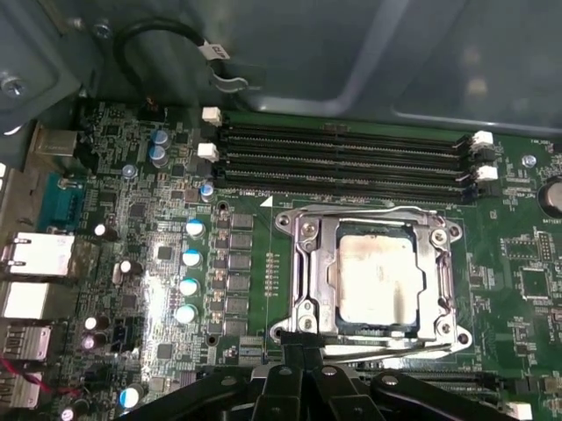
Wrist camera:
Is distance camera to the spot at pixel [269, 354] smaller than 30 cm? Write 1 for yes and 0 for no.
1
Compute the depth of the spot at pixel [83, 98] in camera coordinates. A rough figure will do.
19 cm.
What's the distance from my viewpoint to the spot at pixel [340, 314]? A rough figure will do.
17 cm.
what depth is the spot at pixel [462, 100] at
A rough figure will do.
18 cm.
